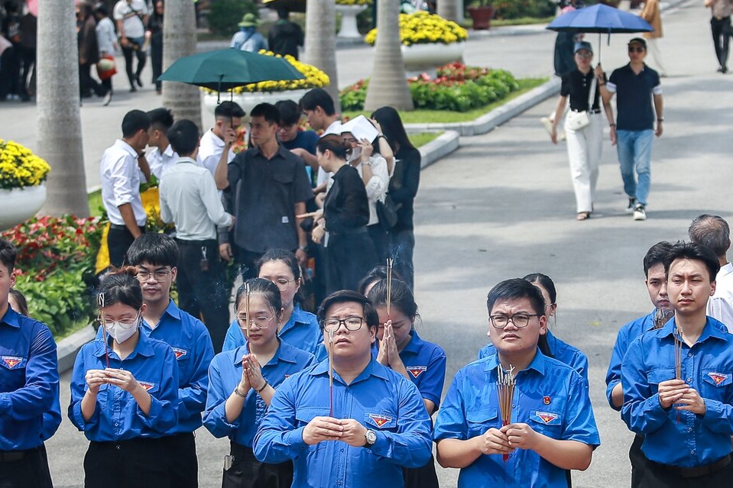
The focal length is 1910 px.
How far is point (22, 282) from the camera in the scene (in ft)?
49.3

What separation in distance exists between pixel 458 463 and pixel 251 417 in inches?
47.2

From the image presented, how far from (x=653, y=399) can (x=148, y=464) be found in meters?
2.10

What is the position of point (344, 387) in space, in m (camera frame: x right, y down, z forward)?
(-0.08, 0.54, 7.27)

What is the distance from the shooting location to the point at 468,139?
25.4 m

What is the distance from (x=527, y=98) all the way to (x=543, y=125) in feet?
6.72

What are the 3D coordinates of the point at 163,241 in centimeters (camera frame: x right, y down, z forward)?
(-88, -1, 840)

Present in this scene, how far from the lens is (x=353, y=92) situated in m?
27.8

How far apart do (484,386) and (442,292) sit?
866 centimetres

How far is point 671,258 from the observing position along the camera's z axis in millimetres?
7612

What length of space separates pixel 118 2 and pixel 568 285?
1879cm

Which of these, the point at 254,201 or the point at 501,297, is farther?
the point at 254,201

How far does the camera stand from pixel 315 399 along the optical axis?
727cm

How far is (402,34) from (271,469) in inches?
833

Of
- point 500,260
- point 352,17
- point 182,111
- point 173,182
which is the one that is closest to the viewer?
point 173,182

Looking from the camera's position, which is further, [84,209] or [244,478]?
[84,209]

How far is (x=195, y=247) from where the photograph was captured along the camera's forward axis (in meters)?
12.9

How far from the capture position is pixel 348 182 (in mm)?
12584

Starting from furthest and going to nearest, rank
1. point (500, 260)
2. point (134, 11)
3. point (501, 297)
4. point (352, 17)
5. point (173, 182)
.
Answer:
point (352, 17)
point (134, 11)
point (500, 260)
point (173, 182)
point (501, 297)

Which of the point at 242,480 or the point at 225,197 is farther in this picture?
the point at 225,197

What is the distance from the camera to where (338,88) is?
24.2 meters

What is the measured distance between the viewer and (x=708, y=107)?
28.0 m

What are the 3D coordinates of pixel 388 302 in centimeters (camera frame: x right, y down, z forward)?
(9, 25, 800)
